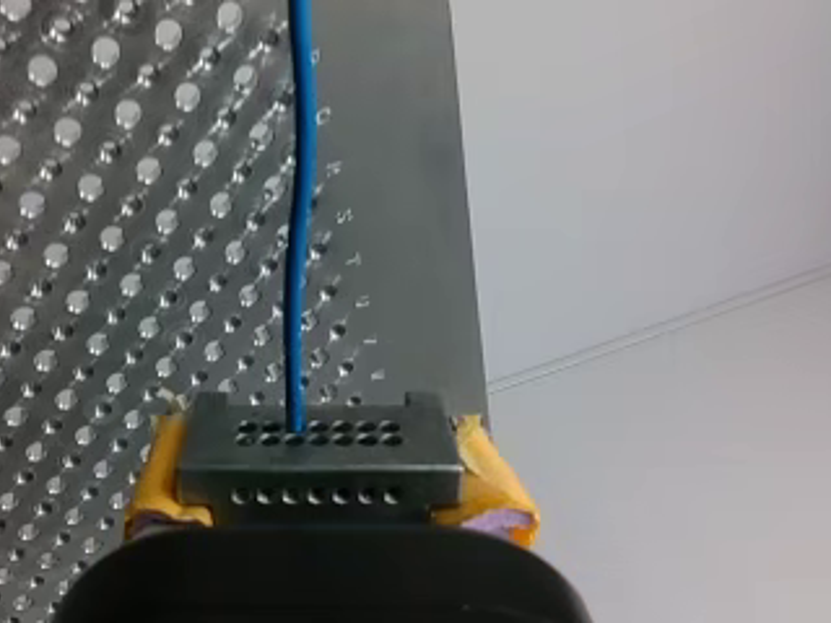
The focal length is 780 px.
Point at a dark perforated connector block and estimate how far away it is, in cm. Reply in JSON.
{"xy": [367, 471], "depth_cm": 11.1}
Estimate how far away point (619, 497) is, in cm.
103.2
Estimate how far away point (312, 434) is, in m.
0.119
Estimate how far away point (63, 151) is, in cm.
25.4
